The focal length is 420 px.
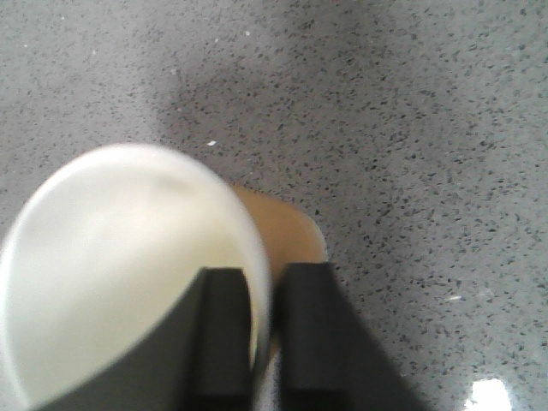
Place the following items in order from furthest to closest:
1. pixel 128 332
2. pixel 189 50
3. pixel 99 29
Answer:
pixel 99 29, pixel 189 50, pixel 128 332

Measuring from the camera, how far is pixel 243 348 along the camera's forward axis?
7.6 cm

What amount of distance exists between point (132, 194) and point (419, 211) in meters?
0.146

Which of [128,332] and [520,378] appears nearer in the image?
[128,332]

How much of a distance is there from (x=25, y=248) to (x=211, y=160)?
142mm

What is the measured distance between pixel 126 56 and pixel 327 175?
0.521 ft

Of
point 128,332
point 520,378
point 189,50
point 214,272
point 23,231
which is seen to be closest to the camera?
point 214,272

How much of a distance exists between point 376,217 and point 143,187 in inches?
5.34

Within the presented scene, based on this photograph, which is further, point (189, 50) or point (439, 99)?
point (189, 50)

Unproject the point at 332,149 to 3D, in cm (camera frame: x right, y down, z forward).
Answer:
(3.8, -2.2, 23.1)

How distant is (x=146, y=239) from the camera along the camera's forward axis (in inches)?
5.84

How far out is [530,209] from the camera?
0.653 ft

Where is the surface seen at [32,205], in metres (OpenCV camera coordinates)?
(-0.065, 0.004, 0.119)

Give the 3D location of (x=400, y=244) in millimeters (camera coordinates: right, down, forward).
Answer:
(70, 28, 217)

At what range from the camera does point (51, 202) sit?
121 mm

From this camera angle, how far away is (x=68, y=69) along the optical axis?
0.298 meters

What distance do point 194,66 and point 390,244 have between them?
0.158 metres

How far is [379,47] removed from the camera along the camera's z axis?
0.226m

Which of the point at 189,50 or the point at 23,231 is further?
the point at 189,50

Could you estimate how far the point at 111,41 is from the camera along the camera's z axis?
0.287 m

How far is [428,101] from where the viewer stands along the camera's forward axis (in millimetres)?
216

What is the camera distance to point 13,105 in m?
0.314

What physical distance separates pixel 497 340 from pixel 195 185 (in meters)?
0.172
